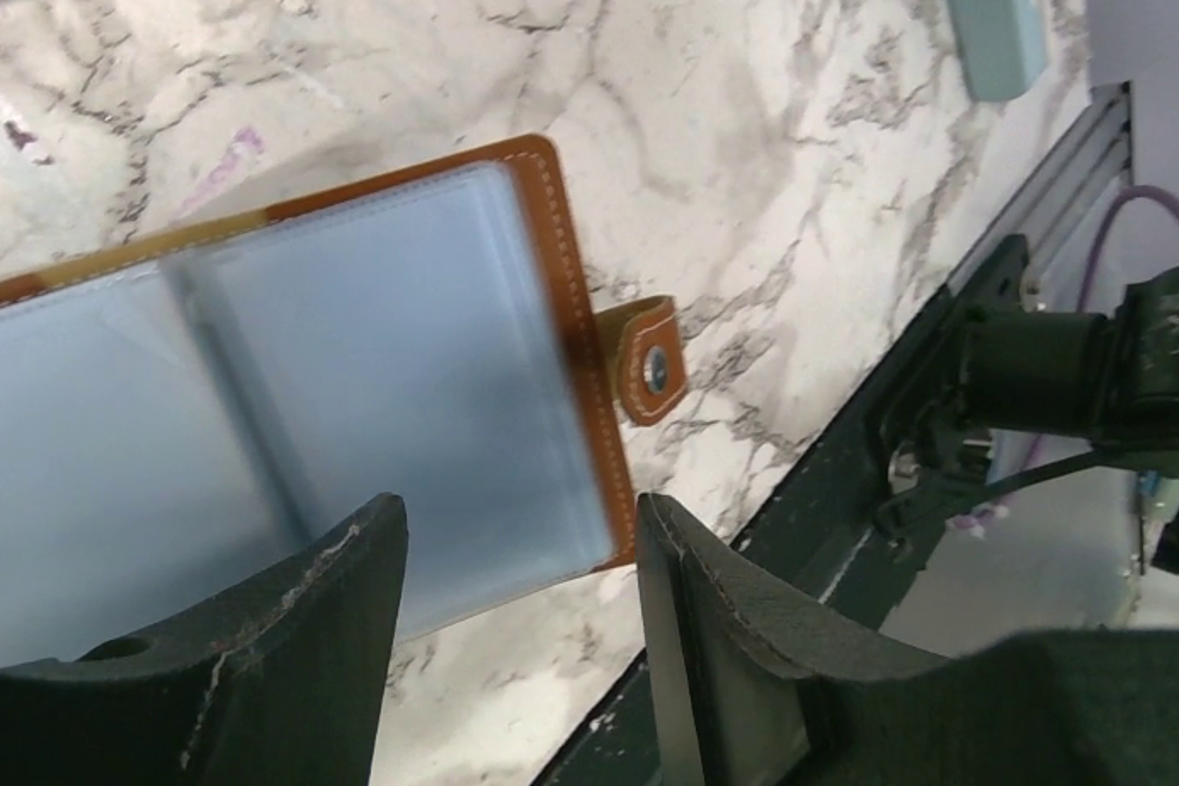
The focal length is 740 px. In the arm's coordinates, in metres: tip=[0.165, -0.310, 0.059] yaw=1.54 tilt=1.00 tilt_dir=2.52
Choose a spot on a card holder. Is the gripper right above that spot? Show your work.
Card holder: at (344, 344)
Where the gripper would land: (482, 498)
Gap right in the picture ≈ -0.027 m
Gap up in the picture ≈ 0.033 m
Picture right, in the arm's axes = (cos(yaw), sin(yaw)) = (cos(1.54), sin(1.54)) = (0.031, 1.000)
Picture up, in the arm's axes = (-sin(yaw), cos(yaw)) = (-1.000, 0.031)
Move = gap right × picture right + gap up × picture up = -0.027 × (0.031, 1.000) + 0.033 × (-1.000, 0.031) = (-0.034, -0.026) m
New position = tip + move = (0.165, -0.310) + (-0.034, -0.026) = (0.131, -0.336) m
Distance to move = √((-0.034)² + (-0.026)²) = 0.043 m
Lined up (within 0.02 m)? 0.043 ≥ 0.02, so no
